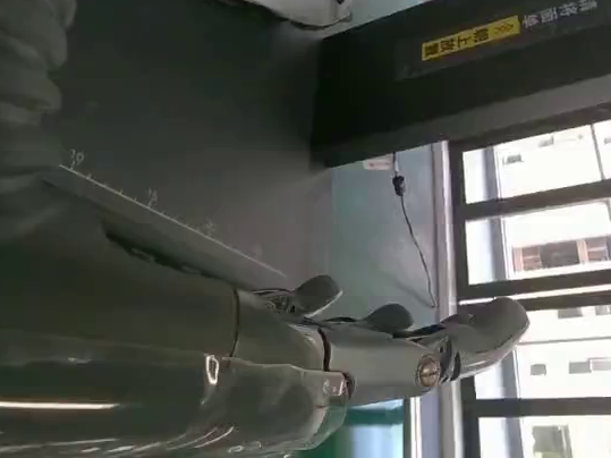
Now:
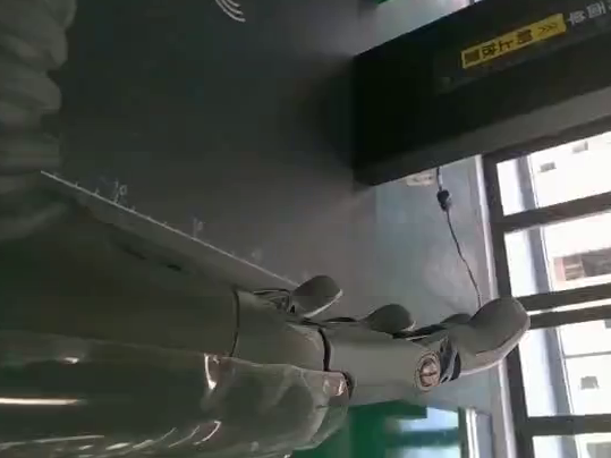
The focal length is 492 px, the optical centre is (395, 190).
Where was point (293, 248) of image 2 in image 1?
[246, 224]
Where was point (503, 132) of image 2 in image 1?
[460, 123]
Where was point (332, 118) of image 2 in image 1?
[294, 99]
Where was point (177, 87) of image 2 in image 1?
[137, 61]
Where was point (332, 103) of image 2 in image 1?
[295, 85]
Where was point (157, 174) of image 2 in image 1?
[113, 144]
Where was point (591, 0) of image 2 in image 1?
[545, 5]
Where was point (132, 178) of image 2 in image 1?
[88, 147]
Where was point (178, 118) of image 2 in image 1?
[137, 91]
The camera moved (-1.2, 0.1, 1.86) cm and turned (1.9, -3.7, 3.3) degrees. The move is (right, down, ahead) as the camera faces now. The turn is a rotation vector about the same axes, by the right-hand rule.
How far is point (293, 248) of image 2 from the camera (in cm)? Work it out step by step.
In image 1: (246, 224)
Lens distortion: small
With the camera's turn undone = (246, 224) rotated by (-1.9, 3.7, -3.3) degrees = (282, 247)
Disparity in x = 282 - 293 = -11 px
Pixels from centre = 282 - 395 = -113 px
Depth = (focal length × move right - pixels from centre × move ahead) / disparity = (492 × (-1.2) - (-113) × 1.86) / (-11) = (-590.4 - (-210.18)) / (-11) = -380.22 / (-11) = 34.6 cm
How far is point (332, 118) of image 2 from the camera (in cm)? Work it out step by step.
In image 1: (294, 99)
Lens distortion: small
With the camera's turn undone = (294, 99) rotated by (-1.9, 3.7, -3.3) degrees = (323, 122)
Disparity in x = 323 - 332 = -9 px, too small to triangulate
Depth ≈ 45.2 cm
